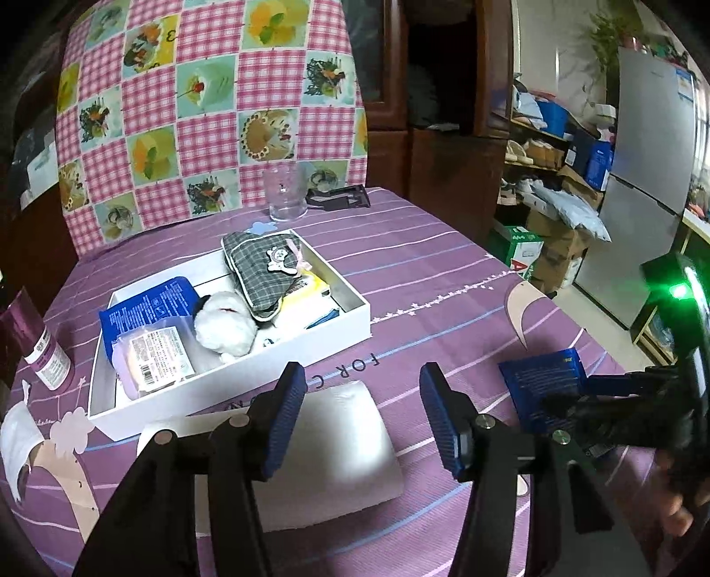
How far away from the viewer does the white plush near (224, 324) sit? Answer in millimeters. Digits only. 206
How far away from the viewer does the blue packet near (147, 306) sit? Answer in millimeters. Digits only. 235
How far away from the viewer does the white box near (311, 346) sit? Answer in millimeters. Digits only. 213
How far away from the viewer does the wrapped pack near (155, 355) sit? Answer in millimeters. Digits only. 179
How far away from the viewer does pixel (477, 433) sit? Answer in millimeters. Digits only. 70
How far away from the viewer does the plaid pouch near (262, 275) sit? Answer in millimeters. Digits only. 235
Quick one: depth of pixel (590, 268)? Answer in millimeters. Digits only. 1159
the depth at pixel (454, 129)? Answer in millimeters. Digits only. 593
